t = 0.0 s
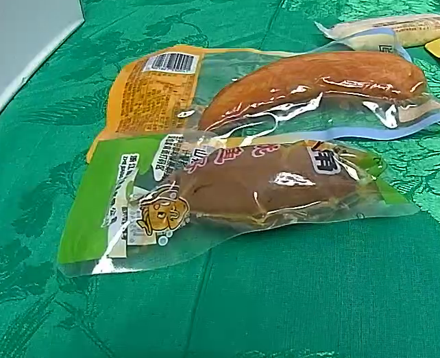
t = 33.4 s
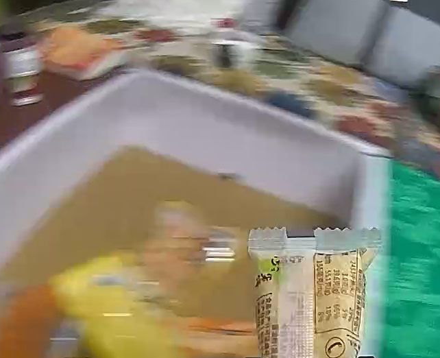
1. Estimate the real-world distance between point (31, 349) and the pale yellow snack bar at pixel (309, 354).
Somewhere around 23.1 cm.
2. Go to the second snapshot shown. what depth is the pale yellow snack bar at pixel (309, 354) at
About 10.8 cm from the camera.
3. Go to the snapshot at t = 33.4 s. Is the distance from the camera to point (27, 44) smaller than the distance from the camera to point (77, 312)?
No
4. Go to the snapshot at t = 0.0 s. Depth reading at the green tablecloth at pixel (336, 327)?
About 11.6 cm.
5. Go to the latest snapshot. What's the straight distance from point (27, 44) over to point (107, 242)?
About 57.0 cm.
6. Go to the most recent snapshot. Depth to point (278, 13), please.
Approximately 137.7 cm.
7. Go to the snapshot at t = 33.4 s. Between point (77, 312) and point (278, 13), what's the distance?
Estimated: 129.8 cm.
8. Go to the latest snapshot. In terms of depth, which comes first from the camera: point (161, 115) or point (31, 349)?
The nearer one is point (31, 349).
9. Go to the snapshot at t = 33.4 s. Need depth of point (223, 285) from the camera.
Maybe 38.1 cm.
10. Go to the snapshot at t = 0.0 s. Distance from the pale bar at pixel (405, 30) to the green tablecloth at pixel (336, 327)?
That's roughly 20.2 cm.
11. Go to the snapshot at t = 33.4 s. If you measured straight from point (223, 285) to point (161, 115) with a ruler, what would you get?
approx 22.8 cm
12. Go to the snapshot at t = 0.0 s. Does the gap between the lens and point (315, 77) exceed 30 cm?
No
